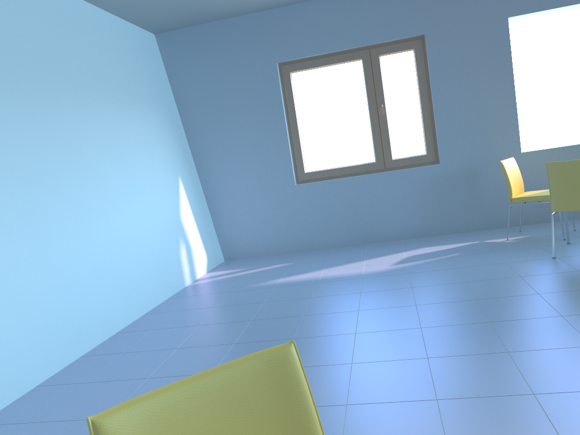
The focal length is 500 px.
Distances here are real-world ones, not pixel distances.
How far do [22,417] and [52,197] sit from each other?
4.15ft

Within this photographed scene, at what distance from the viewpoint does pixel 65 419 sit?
227 centimetres

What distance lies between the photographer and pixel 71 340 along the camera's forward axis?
9.96 feet

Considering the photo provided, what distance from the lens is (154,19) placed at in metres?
4.81

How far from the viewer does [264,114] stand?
5.22 m

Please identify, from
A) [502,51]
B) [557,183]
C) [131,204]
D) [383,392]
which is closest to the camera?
[383,392]

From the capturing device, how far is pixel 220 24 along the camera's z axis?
5.16 m

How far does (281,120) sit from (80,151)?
2284 millimetres

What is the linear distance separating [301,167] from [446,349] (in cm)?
318

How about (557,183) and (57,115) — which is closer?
(57,115)

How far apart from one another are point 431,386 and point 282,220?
11.2 ft

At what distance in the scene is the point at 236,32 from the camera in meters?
5.15

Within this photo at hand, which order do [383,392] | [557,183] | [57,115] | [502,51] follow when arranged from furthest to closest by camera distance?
[502,51] > [557,183] > [57,115] > [383,392]

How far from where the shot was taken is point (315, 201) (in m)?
5.26

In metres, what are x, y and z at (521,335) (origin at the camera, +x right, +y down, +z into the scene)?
(1.12, 0.57, 2.42)

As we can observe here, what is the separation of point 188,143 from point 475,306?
11.7ft

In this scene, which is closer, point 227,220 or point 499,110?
point 499,110

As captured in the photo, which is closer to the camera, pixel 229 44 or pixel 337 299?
pixel 337 299

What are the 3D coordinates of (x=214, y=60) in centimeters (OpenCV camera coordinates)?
(-78, -164, 523)

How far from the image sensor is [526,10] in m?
4.65

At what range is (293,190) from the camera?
17.3 ft

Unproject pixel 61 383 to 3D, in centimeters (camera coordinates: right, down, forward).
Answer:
(-124, 90, 272)

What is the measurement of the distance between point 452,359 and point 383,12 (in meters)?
3.71
